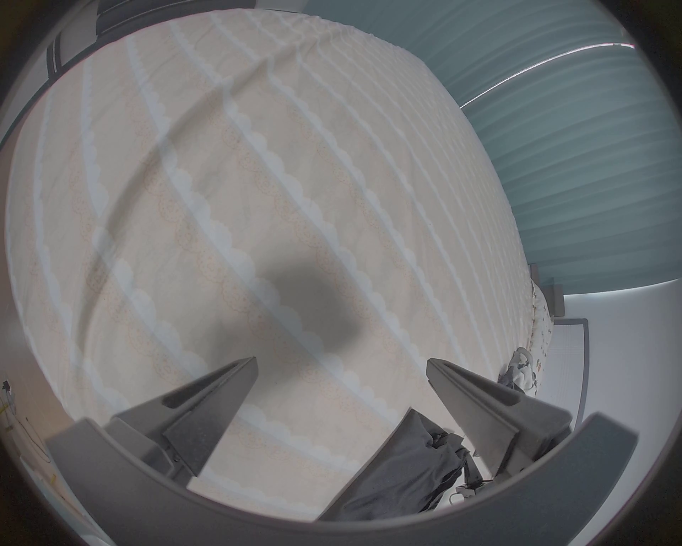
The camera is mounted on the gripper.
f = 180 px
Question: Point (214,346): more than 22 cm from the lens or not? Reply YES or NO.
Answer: NO.

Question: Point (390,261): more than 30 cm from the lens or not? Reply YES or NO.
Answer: NO.

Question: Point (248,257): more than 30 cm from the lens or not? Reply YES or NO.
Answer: NO.

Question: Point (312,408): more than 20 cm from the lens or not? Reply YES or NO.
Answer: NO.

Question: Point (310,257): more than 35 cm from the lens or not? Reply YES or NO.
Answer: NO.

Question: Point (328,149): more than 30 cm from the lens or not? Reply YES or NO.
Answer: NO.

